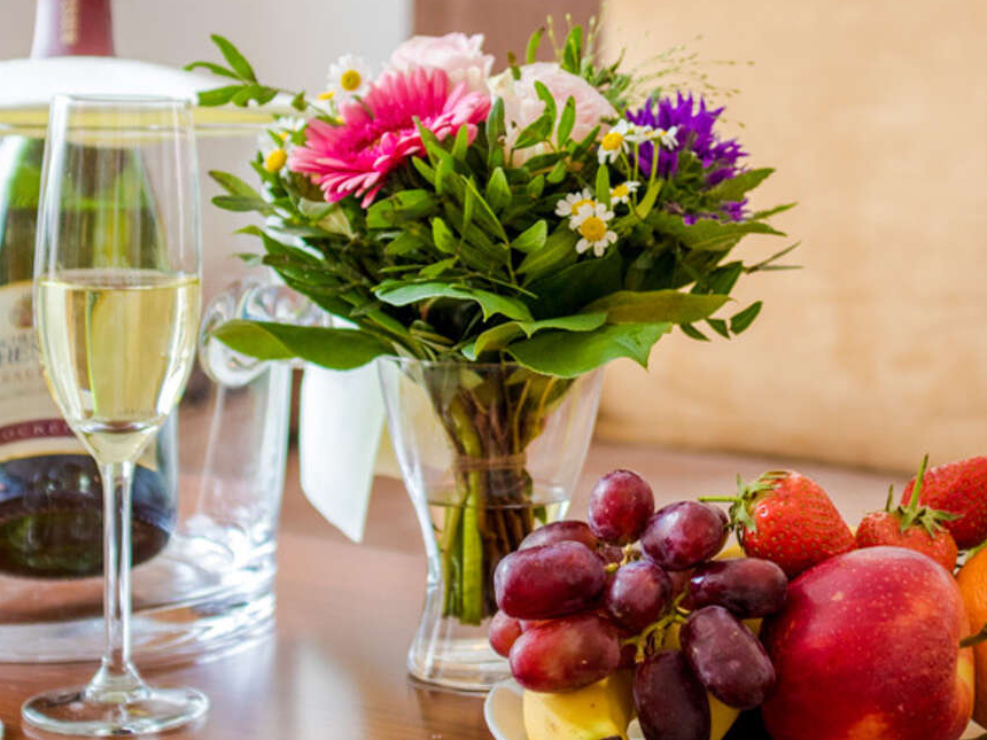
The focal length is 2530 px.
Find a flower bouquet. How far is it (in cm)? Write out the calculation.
Pixel: (494, 244)
Edge pixels: (216, 201), (776, 265)
Span in the image = √((776 − 216)² + (265 − 201)²) = 564 px
True span ≈ 22.8 cm
Distance = focal length × true span / span in the image = 2530 × 22.8 / 564 = 102.3 cm
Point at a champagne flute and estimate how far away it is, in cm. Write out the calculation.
Pixel: (116, 348)
Edge pixels: (111, 734), (122, 100)
Span in the image = √((122 − 111)² + (734 − 100)²) = 634 px
True span ≈ 24.5 cm
Distance = focal length × true span / span in the image = 2530 × 24.5 / 634 = 97.8 cm
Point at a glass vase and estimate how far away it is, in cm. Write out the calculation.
Pixel: (479, 490)
Edge pixels: (449, 685), (502, 364)
Span in the image = √((502 − 449)² + (685 − 364)²) = 325 px
True span ≈ 13.4 cm
Distance = focal length × true span / span in the image = 2530 × 13.4 / 325 = 104.3 cm
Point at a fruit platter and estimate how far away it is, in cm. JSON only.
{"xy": [916, 648], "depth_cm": 89.9}
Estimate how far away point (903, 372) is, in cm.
175.4
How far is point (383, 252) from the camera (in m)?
1.004
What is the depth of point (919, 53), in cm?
175.7
